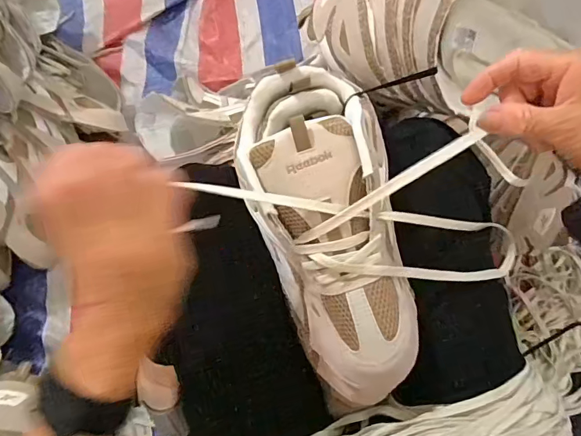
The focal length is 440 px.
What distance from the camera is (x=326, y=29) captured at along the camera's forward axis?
42.3 cm

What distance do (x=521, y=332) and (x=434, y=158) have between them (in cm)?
50.3

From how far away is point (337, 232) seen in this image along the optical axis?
326 millimetres

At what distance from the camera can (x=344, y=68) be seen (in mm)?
421

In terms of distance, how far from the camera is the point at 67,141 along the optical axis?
72.0cm

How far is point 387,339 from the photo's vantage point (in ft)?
1.078

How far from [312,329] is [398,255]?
3.76 inches

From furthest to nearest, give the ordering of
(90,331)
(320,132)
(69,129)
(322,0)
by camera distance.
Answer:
(69,129) → (322,0) → (320,132) → (90,331)

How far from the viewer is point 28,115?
0.679 metres

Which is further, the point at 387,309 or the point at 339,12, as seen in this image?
the point at 339,12

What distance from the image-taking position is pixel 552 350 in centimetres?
66.4

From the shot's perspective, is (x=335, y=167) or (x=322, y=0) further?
(x=322, y=0)

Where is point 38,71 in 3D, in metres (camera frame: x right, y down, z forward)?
(-0.394, -0.229, 0.699)

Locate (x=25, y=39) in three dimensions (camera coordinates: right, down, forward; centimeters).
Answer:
(-39.3, -26.5, 66.4)

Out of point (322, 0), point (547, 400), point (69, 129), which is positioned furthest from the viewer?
point (69, 129)

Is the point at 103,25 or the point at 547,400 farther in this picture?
the point at 103,25

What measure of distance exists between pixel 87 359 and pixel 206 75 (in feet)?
2.157

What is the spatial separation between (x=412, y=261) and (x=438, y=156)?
1.363 ft

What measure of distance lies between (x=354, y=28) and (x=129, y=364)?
0.329 meters

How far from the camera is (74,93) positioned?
732 millimetres

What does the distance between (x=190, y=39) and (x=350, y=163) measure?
64.4 cm

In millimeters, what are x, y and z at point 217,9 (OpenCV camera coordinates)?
(-142, -405, 863)

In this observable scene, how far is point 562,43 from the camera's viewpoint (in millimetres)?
425
